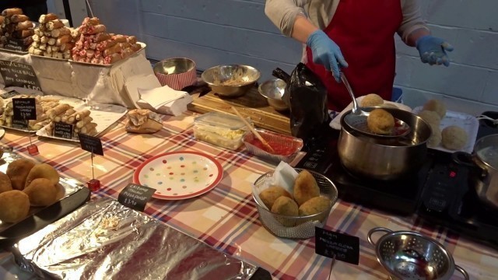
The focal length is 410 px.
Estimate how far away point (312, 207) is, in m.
1.078
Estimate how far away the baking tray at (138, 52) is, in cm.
185.5
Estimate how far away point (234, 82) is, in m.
2.084
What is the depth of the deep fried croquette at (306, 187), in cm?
113.5
